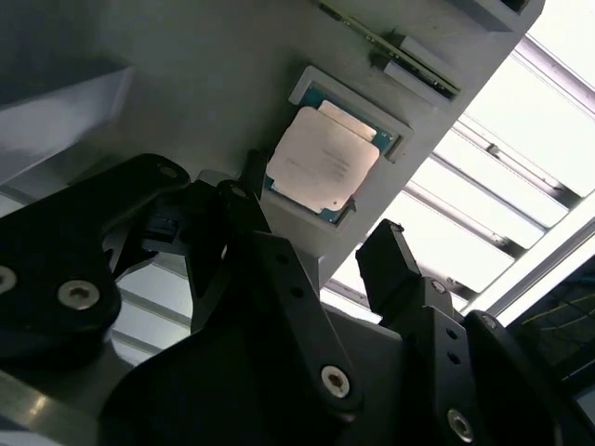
From the viewpoint of this photo, the spot at pixel (127, 336) is 26cm away.
The distance between the lens and the spot at pixel (528, 70) is 17cm.
Of the spot at pixel (363, 94) and the spot at pixel (358, 334), the one nearer the lens is the spot at pixel (358, 334).
The scene depth at the spot at pixel (256, 82) is 17cm.
Between the spot at pixel (84, 280) and the spot at pixel (112, 65), the one that lies farther from the camera is the spot at pixel (112, 65).
Measured in 3D, the distance from the spot at pixel (528, 70) to the spot at pixel (112, 65) is 19cm.
